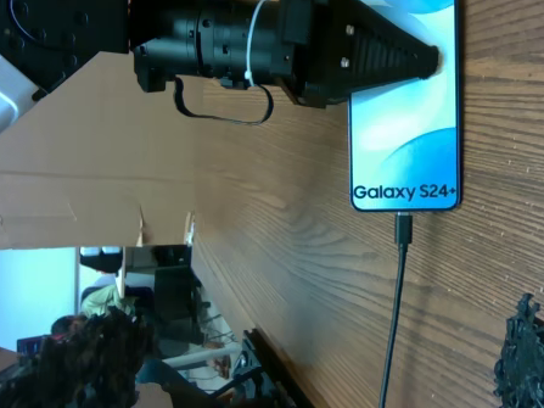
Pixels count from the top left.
| the phone located at 404,113 camera depth | 27.4 centimeters |
| TCP correction for the phone located at 404,113 | 5.2 centimeters right / 0.3 centimeters up |
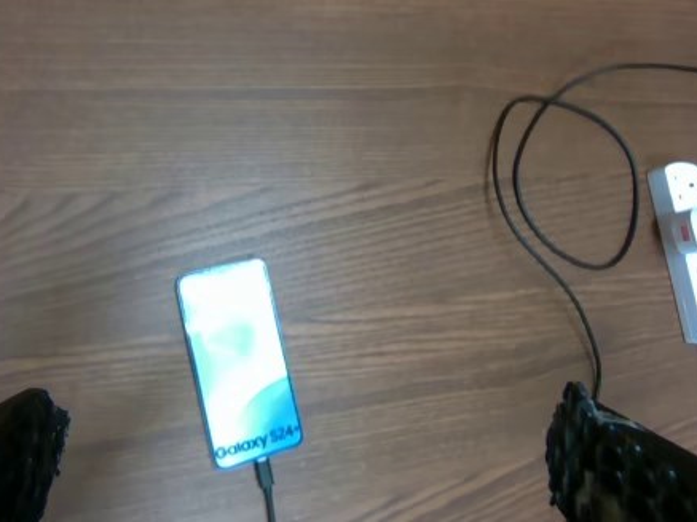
| the phone located at 227,305 camera depth | 43.0 centimeters |
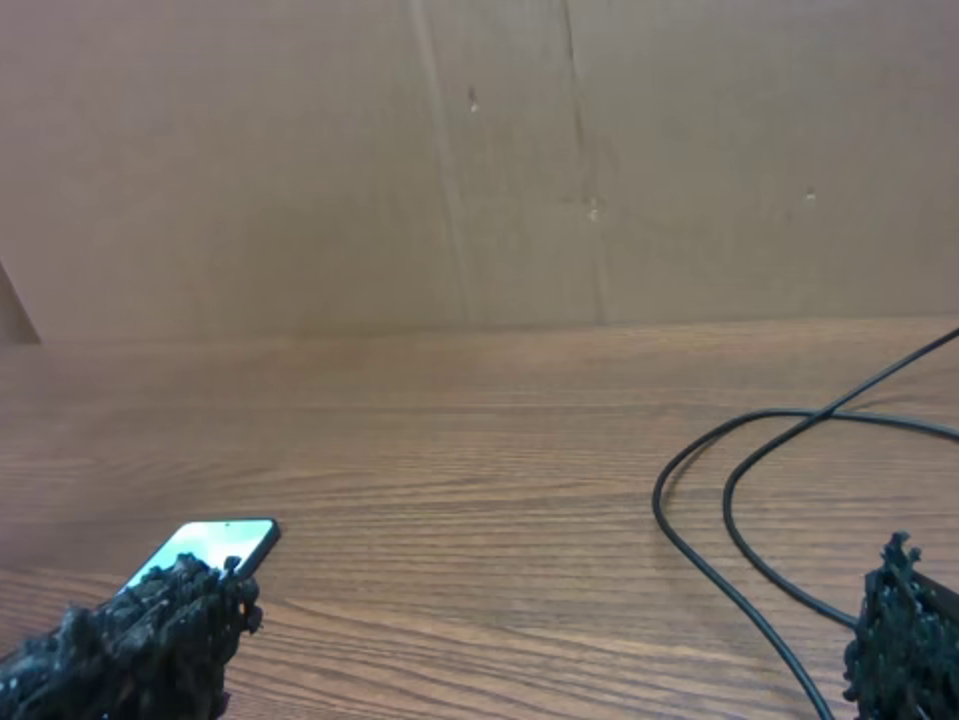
| the phone located at 214,541 camera depth | 41.8 centimeters |
